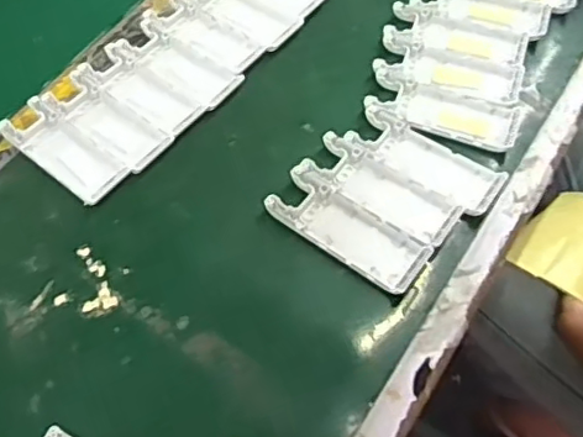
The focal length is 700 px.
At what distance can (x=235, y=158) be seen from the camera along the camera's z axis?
19.58 inches

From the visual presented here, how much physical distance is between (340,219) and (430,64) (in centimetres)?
16.0

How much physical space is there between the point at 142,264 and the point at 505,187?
0.821 ft

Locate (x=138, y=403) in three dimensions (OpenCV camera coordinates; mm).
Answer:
(-89, 105, 403)

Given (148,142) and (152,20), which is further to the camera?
(152,20)

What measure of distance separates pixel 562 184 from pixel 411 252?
44.3 cm

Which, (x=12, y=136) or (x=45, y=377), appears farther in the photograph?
(x=12, y=136)

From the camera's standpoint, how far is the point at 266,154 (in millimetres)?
499

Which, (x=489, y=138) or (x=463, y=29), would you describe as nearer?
(x=489, y=138)

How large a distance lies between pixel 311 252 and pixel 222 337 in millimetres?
81

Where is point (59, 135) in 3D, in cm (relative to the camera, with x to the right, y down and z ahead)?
(-17.3, -6.2, 49.7)

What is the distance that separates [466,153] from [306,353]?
189mm

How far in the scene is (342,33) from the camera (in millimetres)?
566

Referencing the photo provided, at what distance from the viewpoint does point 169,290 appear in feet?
1.470

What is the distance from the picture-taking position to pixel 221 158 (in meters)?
0.496

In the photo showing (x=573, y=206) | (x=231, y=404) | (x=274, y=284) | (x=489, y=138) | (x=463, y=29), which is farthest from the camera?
(x=573, y=206)

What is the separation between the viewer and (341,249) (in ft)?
1.532

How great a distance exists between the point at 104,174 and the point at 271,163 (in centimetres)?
11.9

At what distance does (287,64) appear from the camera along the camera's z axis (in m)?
0.549

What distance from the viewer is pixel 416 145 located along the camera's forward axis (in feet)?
1.682

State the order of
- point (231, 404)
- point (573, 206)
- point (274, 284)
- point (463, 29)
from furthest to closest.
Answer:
1. point (573, 206)
2. point (463, 29)
3. point (274, 284)
4. point (231, 404)

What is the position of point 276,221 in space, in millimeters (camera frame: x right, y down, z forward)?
(-12, 1, 475)

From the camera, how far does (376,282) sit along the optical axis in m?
0.453
